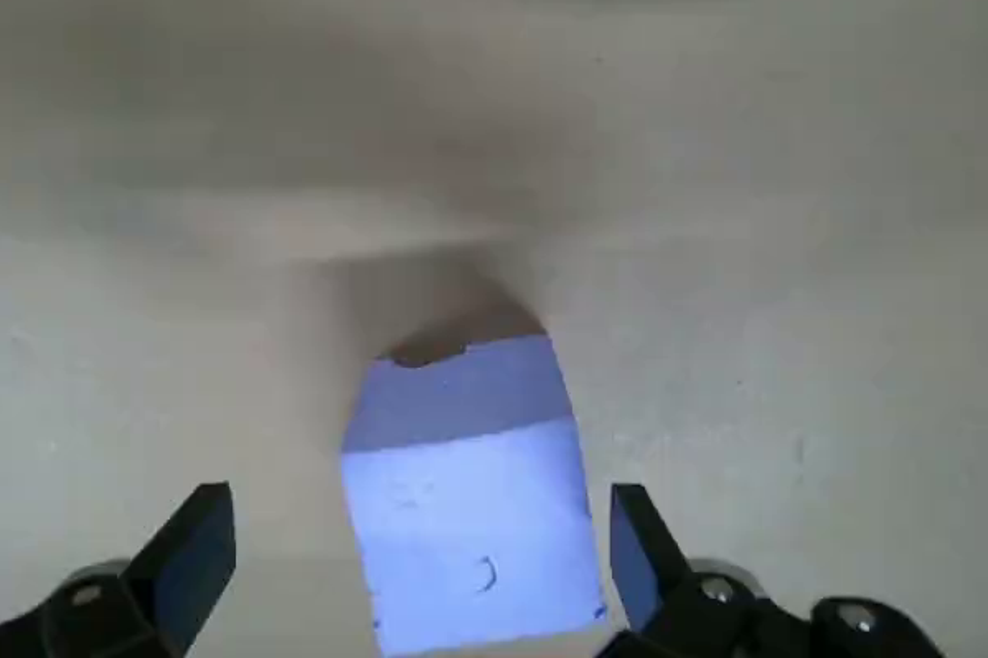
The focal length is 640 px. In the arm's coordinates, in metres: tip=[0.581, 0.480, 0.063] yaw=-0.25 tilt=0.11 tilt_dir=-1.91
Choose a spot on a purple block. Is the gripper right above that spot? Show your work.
Purple block: pixel (469, 500)
Spot straight below the gripper: (427, 488)
Gap right in the image ~ 0.010 m
Gap up in the image ~ 0.005 m
Image right, in the arm's axes = (cos(yaw), sin(yaw)) = (cos(-0.25), sin(-0.25)) = (0.969, -0.247)
Image up, in the arm's axes = (-sin(yaw), cos(yaw)) = (0.247, 0.969)
Move = gap right * image right + gap up * image up = 0.010 * (0.969, -0.247) + 0.005 * (0.247, 0.969) = (0.011, 0.002) m
Target = tip + move = (0.581, 0.480) + (0.011, 0.002) = (0.592, 0.482) m
Length of the move = sqrt(0.011**2 + 0.002**2) = 0.011 m
Lined up (within 0.02 m)? 0.011 < 0.02, so yes
